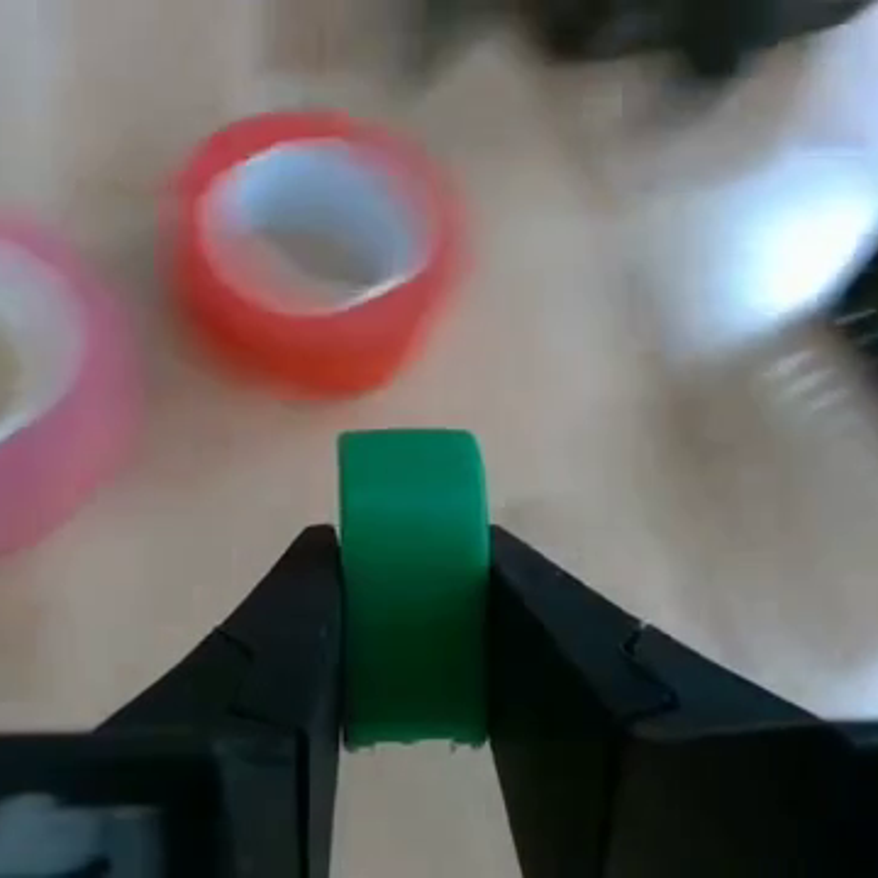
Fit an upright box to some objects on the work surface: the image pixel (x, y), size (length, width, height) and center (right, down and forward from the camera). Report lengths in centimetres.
1. red tape roll: [315, 252]; [6.0, 5.8, 2.5]; [-2.8, -3.9, 17.3] cm

